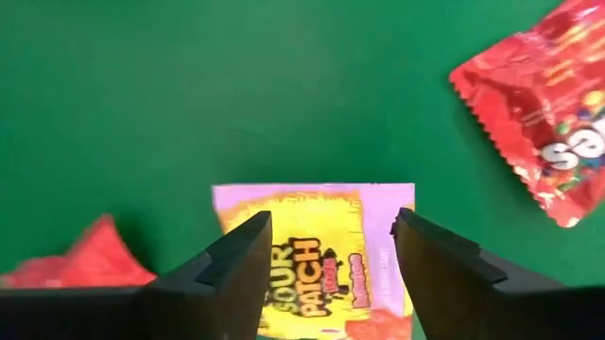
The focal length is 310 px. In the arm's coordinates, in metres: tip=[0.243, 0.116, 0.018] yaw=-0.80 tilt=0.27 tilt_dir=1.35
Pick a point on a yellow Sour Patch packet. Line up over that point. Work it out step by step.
Yellow Sour Patch packet: pixel (317, 255)
Going straight down, the gripper lands at: (340, 210)
Gap right in the picture ≈ -0.009 m
Gap up in the picture ≈ -0.019 m
Picture right, in the arm's axes = (cos(yaw), sin(yaw)) = (cos(-0.80), sin(-0.80)) = (0.697, -0.717)
Picture up, in the arm's axes = (-sin(yaw), cos(yaw)) = (0.717, 0.697)
Move = gap right × picture right + gap up × picture up = -0.009 × (0.697, -0.717) + (-0.019) × (0.717, 0.697) = (-0.020, -0.007) m
Target = tip + move = (0.243, 0.116) + (-0.020, -0.007) = (0.223, 0.109) m
Distance to move = √((-0.020)² + (-0.007)²) = 0.021 m
Already lined up (within 0.02 m)? 0.021 ≥ 0.02, so no
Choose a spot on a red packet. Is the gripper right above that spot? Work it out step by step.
Red packet: pixel (544, 124)
Going straight down, the gripper lands at: (340, 210)
Gap right in the picture ≈ 0.076 m
Gap up in the picture ≈ 0.035 m
Picture right, in the arm's axes = (cos(yaw), sin(yaw)) = (cos(-0.80), sin(-0.80)) = (0.697, -0.717)
Picture up, in the arm's axes = (-sin(yaw), cos(yaw)) = (0.717, 0.697)
Move = gap right × picture right + gap up × picture up = 0.076 × (0.697, -0.717) + 0.035 × (0.717, 0.697) = (0.078, -0.030) m
Target = tip + move = (0.243, 0.116) + (0.078, -0.030) = (0.321, 0.086) m
Distance to move = √(0.078² + (-0.030)²) = 0.084 m
Lined up (within 0.02 m)? 0.084 ≥ 0.02, so no
